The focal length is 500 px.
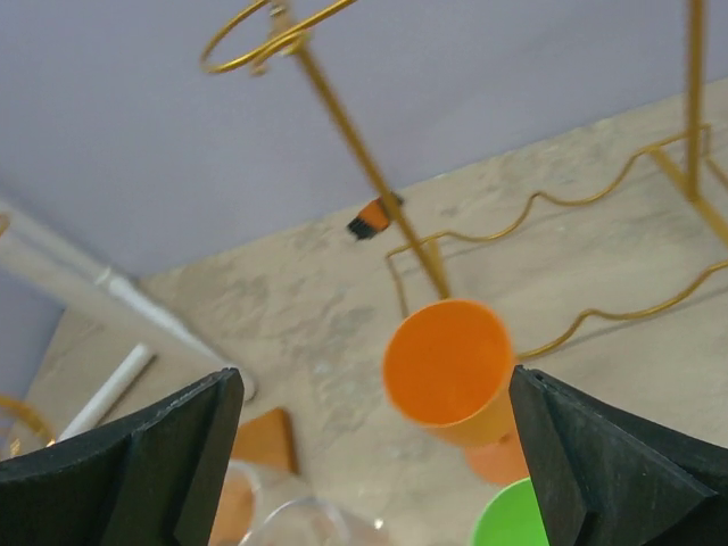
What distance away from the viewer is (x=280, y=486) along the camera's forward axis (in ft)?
1.02

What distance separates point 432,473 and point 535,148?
39.0 centimetres

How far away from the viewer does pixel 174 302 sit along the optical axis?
0.74 metres

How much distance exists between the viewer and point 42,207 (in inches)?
27.45

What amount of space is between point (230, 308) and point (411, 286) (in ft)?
0.86

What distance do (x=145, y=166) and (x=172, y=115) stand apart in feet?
0.31

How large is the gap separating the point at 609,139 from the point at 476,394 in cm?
36.1

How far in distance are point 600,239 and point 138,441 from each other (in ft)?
1.58

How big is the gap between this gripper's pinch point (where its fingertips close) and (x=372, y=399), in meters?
0.36

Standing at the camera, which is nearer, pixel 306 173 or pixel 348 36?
pixel 348 36

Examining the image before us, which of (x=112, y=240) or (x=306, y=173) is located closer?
(x=306, y=173)

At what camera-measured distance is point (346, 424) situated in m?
0.49

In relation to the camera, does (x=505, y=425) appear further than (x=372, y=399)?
No

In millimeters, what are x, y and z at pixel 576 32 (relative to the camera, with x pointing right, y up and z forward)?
(214, 243, 490)

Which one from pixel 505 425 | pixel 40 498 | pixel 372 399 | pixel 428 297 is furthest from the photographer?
pixel 428 297

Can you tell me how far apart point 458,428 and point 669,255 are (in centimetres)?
29.3

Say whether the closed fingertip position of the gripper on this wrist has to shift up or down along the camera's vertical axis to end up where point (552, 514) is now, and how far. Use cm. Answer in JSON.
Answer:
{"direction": "down", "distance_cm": 2.9}

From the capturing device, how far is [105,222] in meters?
0.72

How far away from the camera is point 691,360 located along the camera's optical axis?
37.9 centimetres

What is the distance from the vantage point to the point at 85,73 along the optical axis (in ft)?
1.78

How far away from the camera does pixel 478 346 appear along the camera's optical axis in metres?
0.33

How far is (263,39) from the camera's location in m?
0.51

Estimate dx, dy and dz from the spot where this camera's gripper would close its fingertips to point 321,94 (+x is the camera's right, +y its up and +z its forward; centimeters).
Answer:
(-3.0, 13.9, 16.3)

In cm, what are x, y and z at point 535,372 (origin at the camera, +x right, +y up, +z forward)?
(4.6, -2.7, 13.1)

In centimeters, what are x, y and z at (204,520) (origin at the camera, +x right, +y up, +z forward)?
(-3.8, -5.8, 11.7)

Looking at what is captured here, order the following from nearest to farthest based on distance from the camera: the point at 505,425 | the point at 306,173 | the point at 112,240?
the point at 505,425 < the point at 306,173 < the point at 112,240

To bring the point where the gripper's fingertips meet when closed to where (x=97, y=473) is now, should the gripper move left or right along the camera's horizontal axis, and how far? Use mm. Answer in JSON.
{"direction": "left", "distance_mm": 44}
